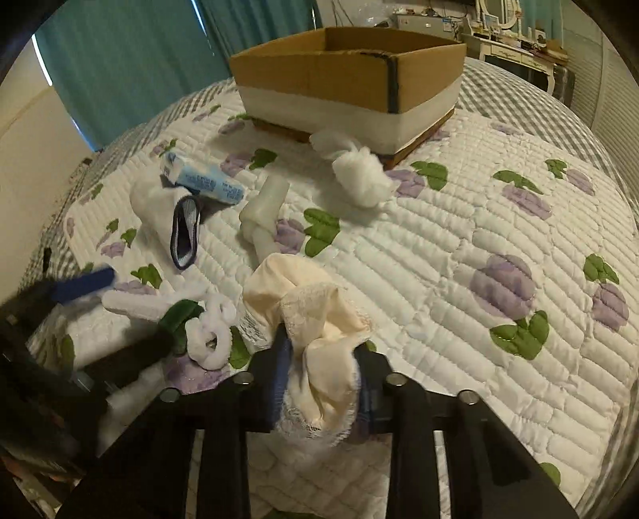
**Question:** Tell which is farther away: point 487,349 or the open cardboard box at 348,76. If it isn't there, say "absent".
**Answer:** the open cardboard box at 348,76

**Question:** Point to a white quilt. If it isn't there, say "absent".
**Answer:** 459,224

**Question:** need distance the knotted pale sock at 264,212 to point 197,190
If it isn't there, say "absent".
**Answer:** ~0.063 metres

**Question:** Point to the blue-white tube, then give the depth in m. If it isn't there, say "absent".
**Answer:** 204,180, 0.180 metres

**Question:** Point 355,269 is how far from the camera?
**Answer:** ~0.154 metres

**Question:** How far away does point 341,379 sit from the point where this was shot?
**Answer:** ~0.086 metres

